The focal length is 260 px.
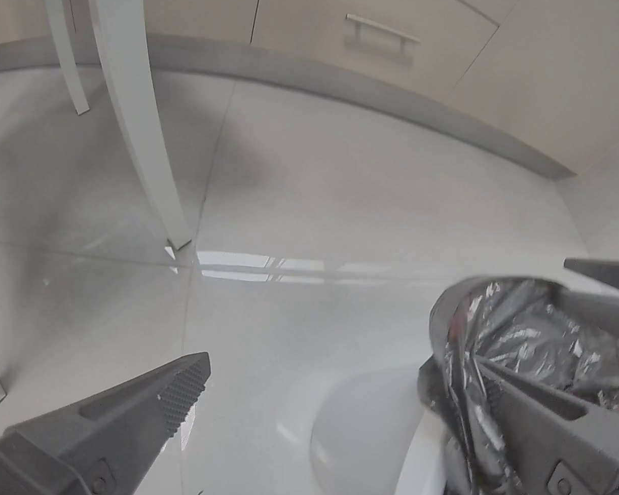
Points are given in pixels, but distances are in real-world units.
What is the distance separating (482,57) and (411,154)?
0.28 m

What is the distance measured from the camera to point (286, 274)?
36.8 cm

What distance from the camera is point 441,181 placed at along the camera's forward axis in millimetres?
564

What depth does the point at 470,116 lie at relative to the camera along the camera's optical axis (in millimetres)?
609

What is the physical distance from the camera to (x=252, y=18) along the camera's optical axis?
36.7 centimetres

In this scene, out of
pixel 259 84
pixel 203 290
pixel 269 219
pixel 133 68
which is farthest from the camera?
pixel 259 84

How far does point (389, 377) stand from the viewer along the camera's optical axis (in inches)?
13.25

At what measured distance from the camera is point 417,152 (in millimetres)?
589

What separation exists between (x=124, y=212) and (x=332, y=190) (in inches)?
13.35

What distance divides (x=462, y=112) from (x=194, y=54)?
2.138 feet

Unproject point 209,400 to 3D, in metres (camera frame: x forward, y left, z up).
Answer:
(0.273, 0.117, -0.178)

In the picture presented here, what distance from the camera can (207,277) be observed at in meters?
0.34

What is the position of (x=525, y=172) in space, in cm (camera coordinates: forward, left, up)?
(77.5, -81.2, 27.3)

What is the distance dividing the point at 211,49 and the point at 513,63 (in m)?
0.68

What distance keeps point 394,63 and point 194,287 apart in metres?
0.55

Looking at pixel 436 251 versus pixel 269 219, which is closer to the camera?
pixel 269 219

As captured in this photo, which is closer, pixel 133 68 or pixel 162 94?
pixel 133 68

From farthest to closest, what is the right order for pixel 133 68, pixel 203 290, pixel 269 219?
1. pixel 269 219
2. pixel 203 290
3. pixel 133 68

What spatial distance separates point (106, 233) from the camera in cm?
31.6

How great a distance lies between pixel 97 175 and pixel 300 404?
1.474 feet

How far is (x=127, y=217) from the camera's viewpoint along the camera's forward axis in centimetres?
33.5

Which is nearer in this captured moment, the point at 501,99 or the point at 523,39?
the point at 523,39

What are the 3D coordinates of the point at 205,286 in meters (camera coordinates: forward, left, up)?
(0.330, 0.136, -0.051)
